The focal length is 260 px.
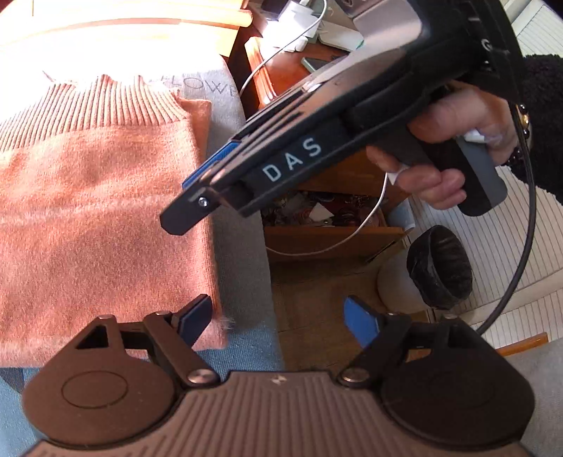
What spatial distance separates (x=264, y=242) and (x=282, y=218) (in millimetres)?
319

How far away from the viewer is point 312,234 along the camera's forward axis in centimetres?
50.4

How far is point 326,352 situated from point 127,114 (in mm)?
832

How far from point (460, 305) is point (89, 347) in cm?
103.1

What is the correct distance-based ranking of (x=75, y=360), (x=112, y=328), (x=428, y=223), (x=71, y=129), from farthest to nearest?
(x=428, y=223)
(x=71, y=129)
(x=112, y=328)
(x=75, y=360)

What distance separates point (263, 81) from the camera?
329 millimetres

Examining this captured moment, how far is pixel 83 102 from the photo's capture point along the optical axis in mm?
180

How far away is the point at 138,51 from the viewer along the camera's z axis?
0.288 metres

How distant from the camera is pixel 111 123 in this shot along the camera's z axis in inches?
7.34

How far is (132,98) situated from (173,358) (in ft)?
0.816

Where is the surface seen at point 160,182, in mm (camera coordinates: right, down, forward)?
(-92, -43, 188)

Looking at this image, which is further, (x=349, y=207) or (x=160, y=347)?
(x=349, y=207)

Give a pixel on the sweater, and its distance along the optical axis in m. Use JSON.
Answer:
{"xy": [99, 218], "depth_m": 0.158}

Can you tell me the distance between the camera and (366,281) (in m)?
0.952

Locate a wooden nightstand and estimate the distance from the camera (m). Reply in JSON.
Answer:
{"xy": [334, 183], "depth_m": 0.536}

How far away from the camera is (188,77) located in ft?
0.944

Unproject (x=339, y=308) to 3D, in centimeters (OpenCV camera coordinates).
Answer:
(20.8, 24.4, 87.4)

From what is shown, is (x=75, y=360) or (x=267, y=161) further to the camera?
(x=267, y=161)

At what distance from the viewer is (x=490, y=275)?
2.180 feet
